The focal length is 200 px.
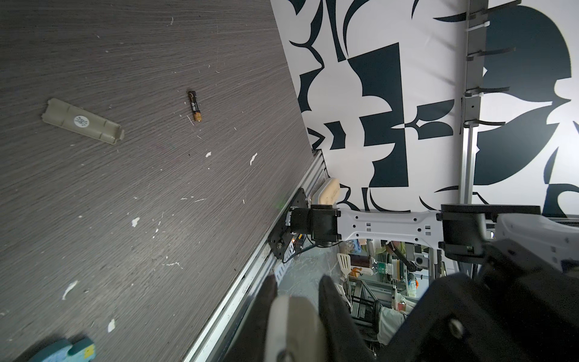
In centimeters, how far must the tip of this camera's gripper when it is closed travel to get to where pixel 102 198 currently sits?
25.3

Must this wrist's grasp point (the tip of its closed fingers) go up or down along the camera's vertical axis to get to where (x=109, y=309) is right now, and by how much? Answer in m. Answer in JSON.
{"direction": "down", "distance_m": 0.092}

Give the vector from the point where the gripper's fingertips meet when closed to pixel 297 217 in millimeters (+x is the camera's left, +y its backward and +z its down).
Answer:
(-3, -421, 55)

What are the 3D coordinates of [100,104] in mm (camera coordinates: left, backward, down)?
(221, -227, -71)

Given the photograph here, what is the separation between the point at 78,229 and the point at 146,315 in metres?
0.128

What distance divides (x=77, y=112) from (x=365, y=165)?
2.327 feet

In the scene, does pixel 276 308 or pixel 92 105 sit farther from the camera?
pixel 92 105

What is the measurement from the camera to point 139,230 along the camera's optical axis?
0.833 feet

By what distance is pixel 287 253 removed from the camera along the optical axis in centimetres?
52.4

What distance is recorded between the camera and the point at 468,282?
0.297 feet

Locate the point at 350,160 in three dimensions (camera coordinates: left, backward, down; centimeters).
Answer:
(-19.7, -74.6, -4.3)

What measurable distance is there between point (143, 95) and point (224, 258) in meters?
0.266

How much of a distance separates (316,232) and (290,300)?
1.360ft

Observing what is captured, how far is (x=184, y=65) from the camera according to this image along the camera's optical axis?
31.4cm

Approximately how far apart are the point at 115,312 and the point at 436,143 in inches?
30.00

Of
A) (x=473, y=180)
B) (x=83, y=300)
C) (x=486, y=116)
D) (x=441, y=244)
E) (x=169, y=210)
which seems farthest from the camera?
(x=473, y=180)

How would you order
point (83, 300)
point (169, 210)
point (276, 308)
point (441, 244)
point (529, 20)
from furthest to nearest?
1. point (529, 20)
2. point (441, 244)
3. point (169, 210)
4. point (83, 300)
5. point (276, 308)

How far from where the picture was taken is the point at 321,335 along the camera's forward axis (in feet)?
0.218

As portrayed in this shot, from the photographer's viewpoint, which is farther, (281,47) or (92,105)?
(281,47)

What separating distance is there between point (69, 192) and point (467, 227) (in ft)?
1.761

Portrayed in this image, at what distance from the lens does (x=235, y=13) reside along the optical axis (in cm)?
41.7

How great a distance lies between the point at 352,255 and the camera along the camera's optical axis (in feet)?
3.128

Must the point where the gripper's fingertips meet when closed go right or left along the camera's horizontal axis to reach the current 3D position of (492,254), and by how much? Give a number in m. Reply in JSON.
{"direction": "right", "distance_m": 0.094}

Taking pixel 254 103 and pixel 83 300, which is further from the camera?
pixel 254 103

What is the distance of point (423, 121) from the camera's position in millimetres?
589

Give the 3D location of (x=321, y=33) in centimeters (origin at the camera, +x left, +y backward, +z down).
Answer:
(-6.9, -58.2, -37.3)

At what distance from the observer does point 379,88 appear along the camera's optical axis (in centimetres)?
59.2
